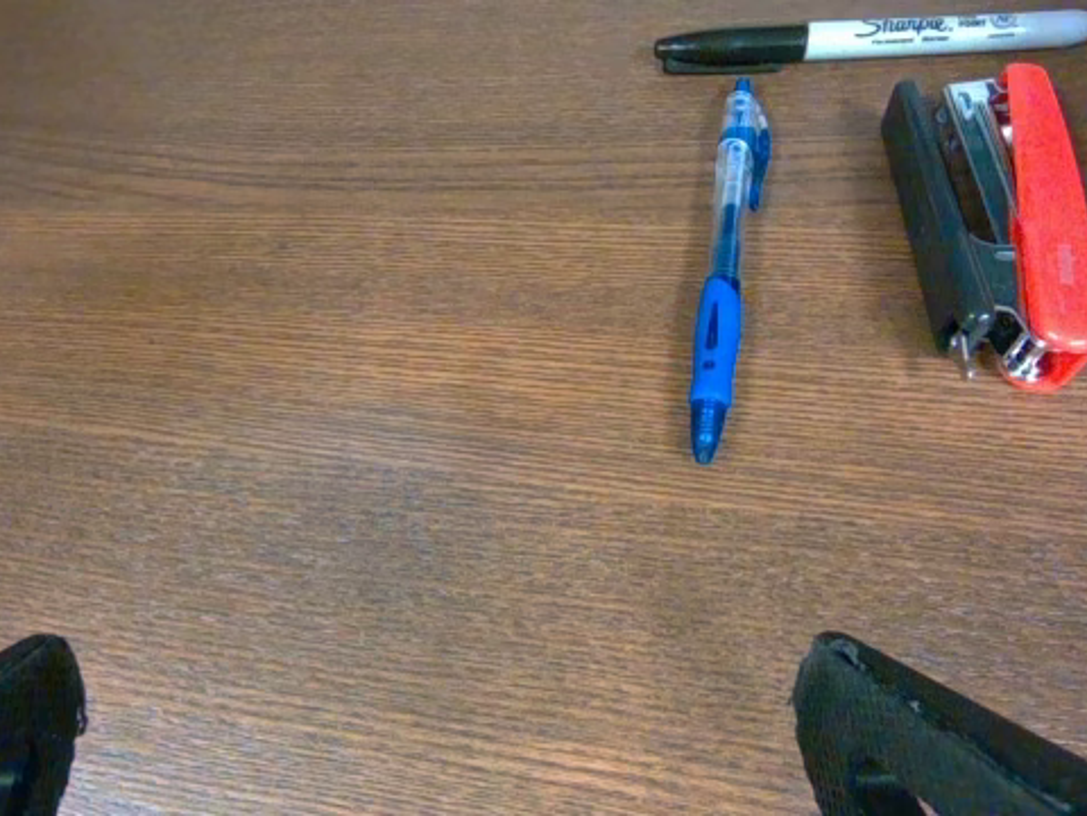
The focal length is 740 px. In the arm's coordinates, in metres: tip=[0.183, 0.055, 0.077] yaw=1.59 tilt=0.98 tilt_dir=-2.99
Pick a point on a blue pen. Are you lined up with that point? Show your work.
Blue pen: pixel (746, 146)
Going straight down, the gripper lands at: (517, 740)
Offset right in the picture: about 0.081 m
Offset up in the picture: about 0.172 m
Picture right, in the arm's axes = (cos(yaw), sin(yaw)) = (cos(1.59), sin(1.59)) = (-0.019, 1.000)
Picture up, in the arm's axes = (-sin(yaw), cos(yaw)) = (-1.000, -0.019)
Move = offset right * picture right + offset up * picture up = 0.081 * (-0.019, 1.000) + 0.172 * (-1.000, -0.019) = (-0.174, 0.078) m
Goal = tip + move = (0.183, 0.055) + (-0.174, 0.078) = (0.009, 0.133) m
Length of the move = sqrt((-0.174)^2 + 0.078^2) = 0.191 m
Lined up (within 0.02 m)? 0.191 >= 0.02, so no
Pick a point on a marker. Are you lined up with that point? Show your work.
Marker: pixel (730, 48)
Going straight down, the gripper lands at: (517, 740)
Offset right in the picture: about 0.084 m
Offset up in the picture: about 0.220 m
Picture right, in the arm's axes = (cos(yaw), sin(yaw)) = (cos(1.59), sin(1.59)) = (-0.019, 1.000)
Picture up, in the arm's axes = (-sin(yaw), cos(yaw)) = (-1.000, -0.019)
Move = offset right * picture right + offset up * picture up = 0.084 * (-0.019, 1.000) + 0.220 * (-1.000, -0.019) = (-0.222, 0.080) m
Goal = tip + move = (0.183, 0.055) + (-0.222, 0.080) = (-0.039, 0.135) m
Length of the move = sqrt((-0.222)^2 + 0.080^2) = 0.236 m
Lined up (within 0.02 m)? 0.236 >= 0.02, so no
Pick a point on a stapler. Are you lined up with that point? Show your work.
Stapler: pixel (977, 143)
Going straight down, the gripper lands at: (517, 740)
Offset right in the picture: about 0.139 m
Offset up in the picture: about 0.152 m
Picture right, in the arm's axes = (cos(yaw), sin(yaw)) = (cos(1.59), sin(1.59)) = (-0.019, 1.000)
Picture up, in the arm's axes = (-sin(yaw), cos(yaw)) = (-1.000, -0.019)
Move = offset right * picture right + offset up * picture up = 0.139 * (-0.019, 1.000) + 0.152 * (-1.000, -0.019) = (-0.155, 0.136) m
Goal = tip + move = (0.183, 0.055) + (-0.155, 0.136) = (0.028, 0.191) m
Length of the move = sqrt((-0.155)^2 + 0.136^2) = 0.206 m
Lined up (within 0.02 m)? 0.206 >= 0.02, so no
